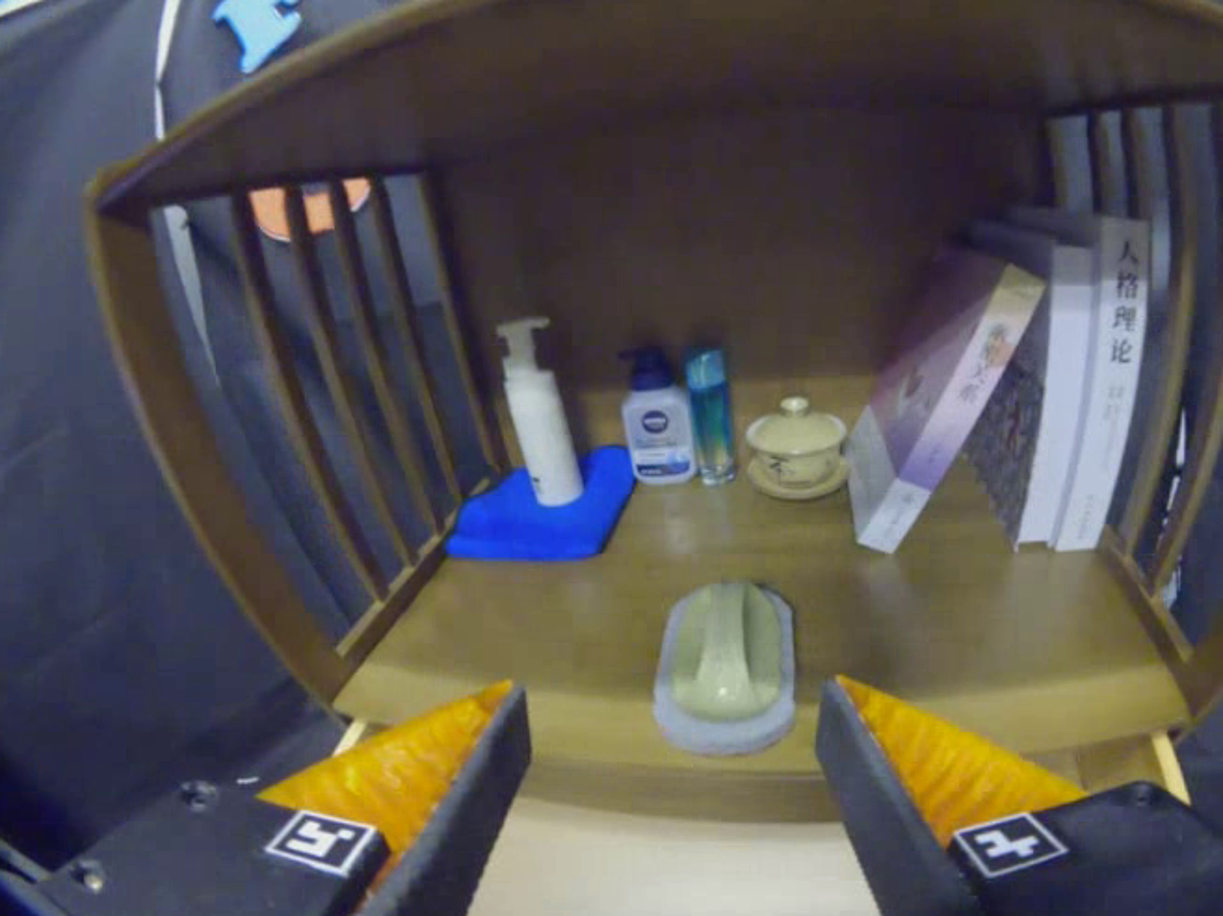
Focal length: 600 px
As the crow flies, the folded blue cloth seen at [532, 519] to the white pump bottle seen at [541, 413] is 10.0 centimetres.
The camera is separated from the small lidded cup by 46.9 centimetres.
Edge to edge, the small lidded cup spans 7.6 centimetres.
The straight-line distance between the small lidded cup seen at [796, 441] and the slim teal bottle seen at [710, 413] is 8.1 centimetres.
